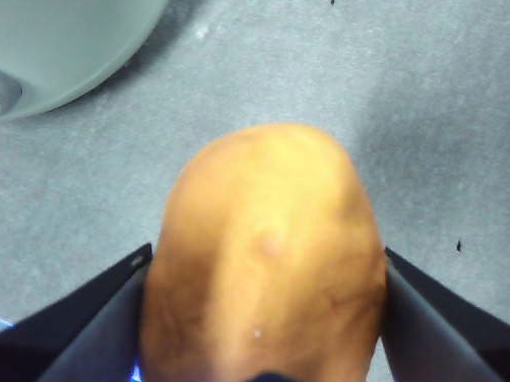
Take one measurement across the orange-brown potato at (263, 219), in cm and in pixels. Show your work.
Actual size ~ 5.5 cm
Edge pixels: (263, 124), (263, 372)
Apparent size = 372 - 124 = 248 px
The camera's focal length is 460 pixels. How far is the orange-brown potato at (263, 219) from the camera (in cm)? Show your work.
Depth = focal length * actual size / apparent size = 460 * 5.5 / 248 = 10.2 cm
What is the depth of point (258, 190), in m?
0.096
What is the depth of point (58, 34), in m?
0.228
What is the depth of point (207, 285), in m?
0.090
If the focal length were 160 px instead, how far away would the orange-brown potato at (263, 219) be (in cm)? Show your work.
Depth = focal length * actual size / apparent size = 160 * 5.5 / 248 = 3.5 cm
